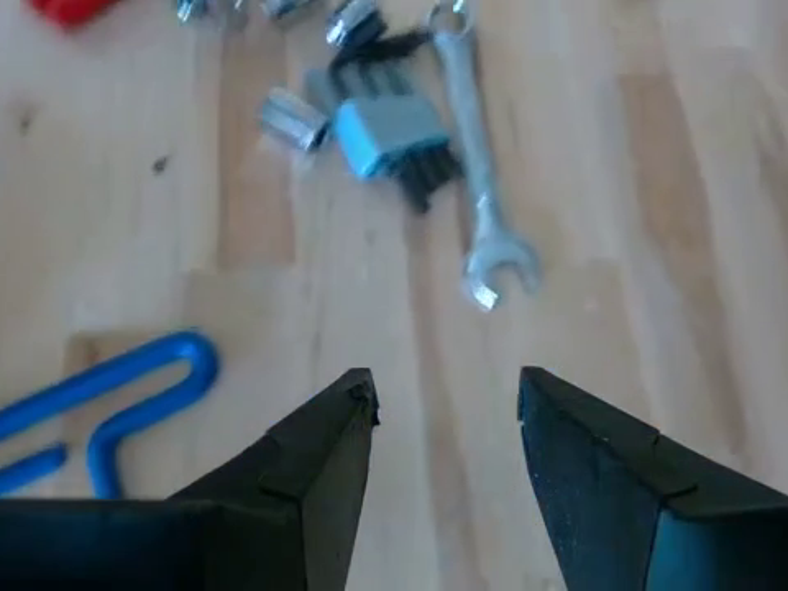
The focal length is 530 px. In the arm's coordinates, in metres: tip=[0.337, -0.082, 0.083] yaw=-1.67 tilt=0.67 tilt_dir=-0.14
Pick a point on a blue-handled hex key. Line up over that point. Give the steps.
Blue-handled hex key: pixel (35, 468)
Where the gripper would land: (425, 429)
Error right in the image ~ -0.133 m
Error up in the image ~ -0.014 m
Image right, in the arm's axes = (cos(yaw), sin(yaw)) = (cos(-1.67), sin(-1.67)) = (-0.099, -0.995)
Image up, in the arm's axes = (-sin(yaw), cos(yaw)) = (0.995, -0.099)
Move = error right * image right + error up * image up = -0.133 * (-0.099, -0.995) + (-0.014) * (0.995, -0.099) = (-0.001, 0.134) m
Goal = tip + move = (0.337, -0.082) + (-0.001, 0.134) = (0.336, 0.052) m
Length of the move = sqrt((-0.001)**2 + 0.134**2) = 0.134 m
Lined up before moving (within 0.02 m)? 0.134 >= 0.02, so no
